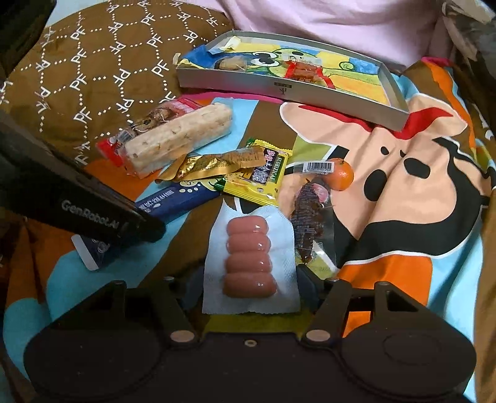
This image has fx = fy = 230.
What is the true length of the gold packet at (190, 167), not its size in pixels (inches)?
3.9 in, roughly.
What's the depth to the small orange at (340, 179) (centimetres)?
22.5 cm.
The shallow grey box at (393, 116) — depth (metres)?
I'd say 0.249 m.
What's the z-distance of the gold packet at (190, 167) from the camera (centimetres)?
Close to 21.0 cm.
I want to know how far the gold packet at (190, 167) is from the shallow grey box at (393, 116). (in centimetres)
Straight line: 26.7 cm.
